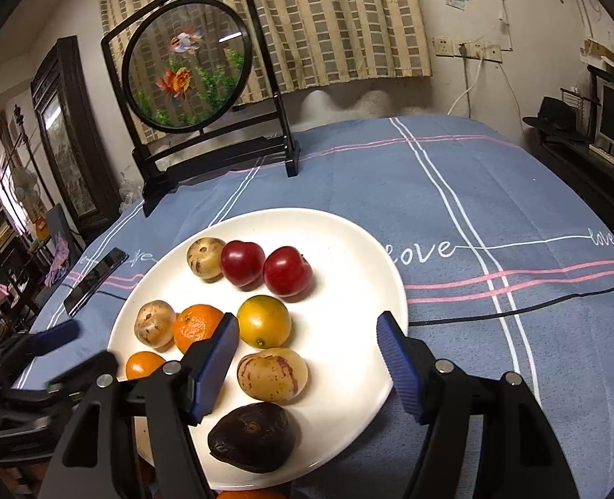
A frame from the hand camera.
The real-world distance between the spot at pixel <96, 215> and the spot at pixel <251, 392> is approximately 176 centimeters.
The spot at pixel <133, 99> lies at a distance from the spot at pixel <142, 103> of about 3 centimeters.
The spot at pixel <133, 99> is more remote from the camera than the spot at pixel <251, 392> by 26 centimeters.
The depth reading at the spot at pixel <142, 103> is 39 centimeters.
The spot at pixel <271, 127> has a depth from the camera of 103 centimeters.
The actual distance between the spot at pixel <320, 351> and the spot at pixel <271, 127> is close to 108 centimeters.
